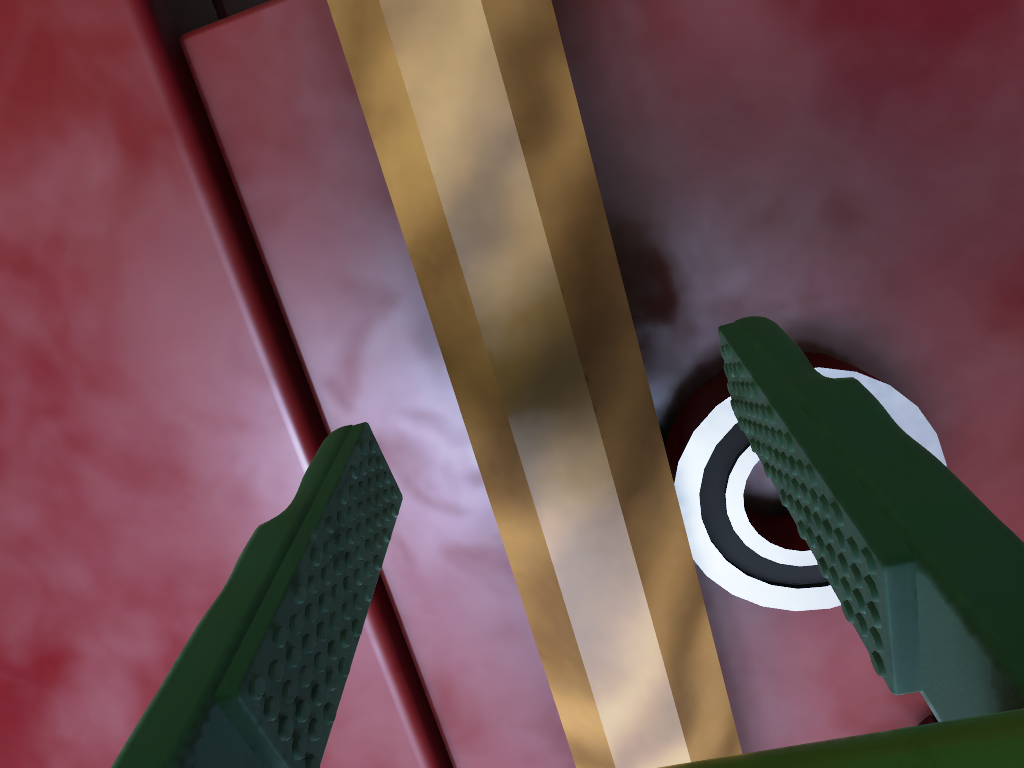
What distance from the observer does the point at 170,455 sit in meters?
0.21

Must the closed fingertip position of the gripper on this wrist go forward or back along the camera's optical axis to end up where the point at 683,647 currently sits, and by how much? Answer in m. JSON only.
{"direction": "forward", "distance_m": 0.023}

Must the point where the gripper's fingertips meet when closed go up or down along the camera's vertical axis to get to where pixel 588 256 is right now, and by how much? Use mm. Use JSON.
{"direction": "up", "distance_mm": 35}

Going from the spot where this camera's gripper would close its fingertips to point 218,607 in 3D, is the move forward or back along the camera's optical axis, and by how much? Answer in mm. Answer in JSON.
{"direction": "back", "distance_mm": 49}

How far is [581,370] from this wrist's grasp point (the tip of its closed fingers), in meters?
0.01

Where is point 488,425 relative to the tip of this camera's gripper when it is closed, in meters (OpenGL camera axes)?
(-0.014, -0.005, -0.013)

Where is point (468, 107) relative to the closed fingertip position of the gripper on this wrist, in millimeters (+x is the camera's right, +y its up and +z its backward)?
(-17, 63, 11)

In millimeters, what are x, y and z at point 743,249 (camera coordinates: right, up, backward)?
(66, 38, -183)

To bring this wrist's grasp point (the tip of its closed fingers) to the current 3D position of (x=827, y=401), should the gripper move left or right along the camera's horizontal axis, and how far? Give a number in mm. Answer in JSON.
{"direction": "right", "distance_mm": 38}

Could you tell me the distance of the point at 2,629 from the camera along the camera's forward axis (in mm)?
230

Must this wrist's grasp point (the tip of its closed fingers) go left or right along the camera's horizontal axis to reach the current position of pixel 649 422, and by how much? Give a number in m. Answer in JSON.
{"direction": "right", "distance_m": 0.026}

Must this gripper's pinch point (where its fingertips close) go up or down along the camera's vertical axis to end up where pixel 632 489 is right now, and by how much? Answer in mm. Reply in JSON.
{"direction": "down", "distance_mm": 20}

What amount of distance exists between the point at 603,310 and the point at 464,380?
38mm

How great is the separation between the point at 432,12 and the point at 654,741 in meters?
0.18

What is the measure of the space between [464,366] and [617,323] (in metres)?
0.04

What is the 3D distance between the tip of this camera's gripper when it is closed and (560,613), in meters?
0.06

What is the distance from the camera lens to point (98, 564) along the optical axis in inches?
8.62

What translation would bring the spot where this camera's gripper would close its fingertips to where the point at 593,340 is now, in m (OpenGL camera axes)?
(0.011, 0.015, -0.003)

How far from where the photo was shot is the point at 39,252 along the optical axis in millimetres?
192

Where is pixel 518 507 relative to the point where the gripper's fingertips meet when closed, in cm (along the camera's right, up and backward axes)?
(-0.7, -2.6, -1.7)
